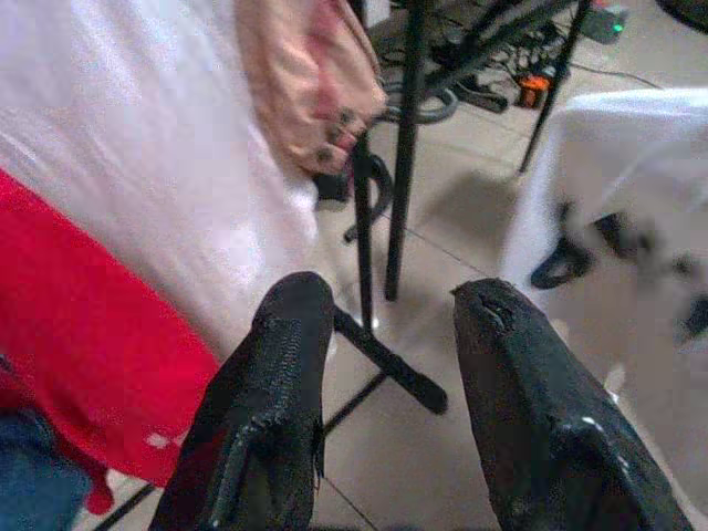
[request] depth from camera for the spot at column 262, row 61
Answer in a sentence.
[reply] The spot at column 262, row 61 is at a depth of 270 mm.
[request] depth from camera for the spot at column 401, row 290
Answer in a sentence.
[reply] The spot at column 401, row 290 is at a depth of 1014 mm.
[request] depth from camera for the spot at column 243, row 28
Answer in a sentence.
[reply] The spot at column 243, row 28 is at a depth of 257 mm.
[request] depth from camera for the spot at column 512, row 239
Answer in a sentence.
[reply] The spot at column 512, row 239 is at a depth of 452 mm.
[request] depth from camera for the spot at column 168, row 495
Answer in a sentence.
[reply] The spot at column 168, row 495 is at a depth of 57 mm.
[request] depth from camera for the spot at column 294, row 483
Answer in a sentence.
[reply] The spot at column 294, row 483 is at a depth of 66 mm.
[request] Estimate how far from the lens the spot at column 229, row 142 is. Answer in a sentence.
[reply] The picture puts the spot at column 229, row 142 at a depth of 307 mm.
